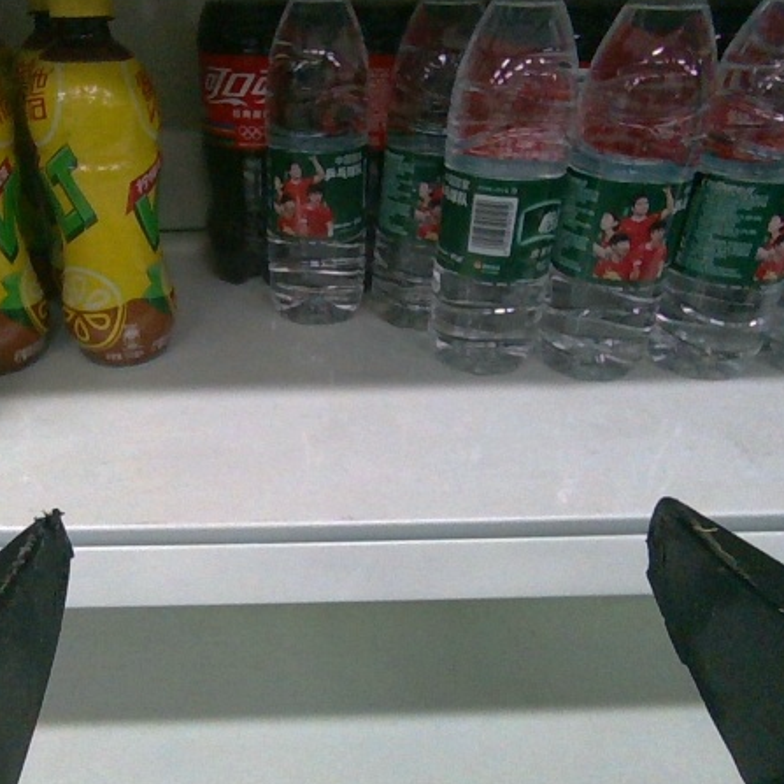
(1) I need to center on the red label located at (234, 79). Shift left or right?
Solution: Left.
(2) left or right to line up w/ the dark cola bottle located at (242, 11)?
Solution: Left.
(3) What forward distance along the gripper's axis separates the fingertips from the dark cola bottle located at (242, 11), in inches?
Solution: 16.2 in.
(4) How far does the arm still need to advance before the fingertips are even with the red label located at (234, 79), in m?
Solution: 0.401 m.
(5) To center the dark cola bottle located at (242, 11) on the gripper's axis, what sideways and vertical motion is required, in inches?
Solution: 1.4 in left / 2.0 in up.
